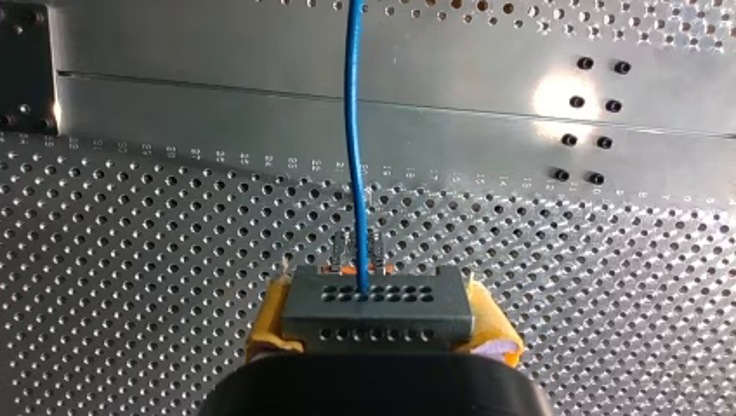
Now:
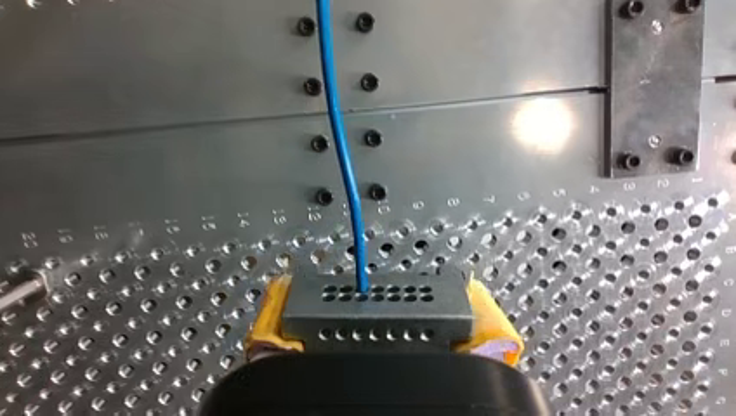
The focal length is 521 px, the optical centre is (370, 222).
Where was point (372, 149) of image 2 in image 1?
[601, 150]
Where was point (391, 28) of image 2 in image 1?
[637, 74]
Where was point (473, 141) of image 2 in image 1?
[666, 157]
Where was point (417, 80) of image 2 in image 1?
[643, 111]
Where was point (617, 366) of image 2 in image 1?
[712, 320]
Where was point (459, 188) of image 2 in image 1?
[648, 185]
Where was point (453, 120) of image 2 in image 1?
[658, 141]
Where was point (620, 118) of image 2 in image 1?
out of view
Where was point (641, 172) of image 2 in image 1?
out of view
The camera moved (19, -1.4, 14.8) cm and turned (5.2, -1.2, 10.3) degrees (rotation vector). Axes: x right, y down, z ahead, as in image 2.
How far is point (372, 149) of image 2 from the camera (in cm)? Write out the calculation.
In image 1: (601, 150)
Lens distortion: small
With the camera's turn undone = (601, 150) rotated by (-5.2, 1.2, -10.3) degrees = (599, 156)
Parallax in x = 599 − 372 = 227 px
Pixels from centre = 599 − 370 = 229 px
Depth = (focal length × move right − pixels from centre × move ahead) ÷ parallax = (521 × 19 − 229 × 14.8) ÷ 227 = (9899 − 3389.2) ÷ 227 = 6509.8 ÷ 227 = 28.7 cm
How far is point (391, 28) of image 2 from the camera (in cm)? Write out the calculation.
In image 1: (637, 74)
Lens distortion: small
With the camera's turn undone = (637, 74) rotated by (-5.2, 1.2, -10.3) degrees = (618, 77)
Parallax in x = 618 − 391 = 227 px
Pixels from centre = 618 − 370 = 248 px
Depth = (focal length × move right − pixels from centre × move ahead) ÷ parallax = (521 × 19 − 248 × 14.8) ÷ 227 = (9899 − 3670.4) ÷ 227 = 6228.6 ÷ 227 = 27.4 cm
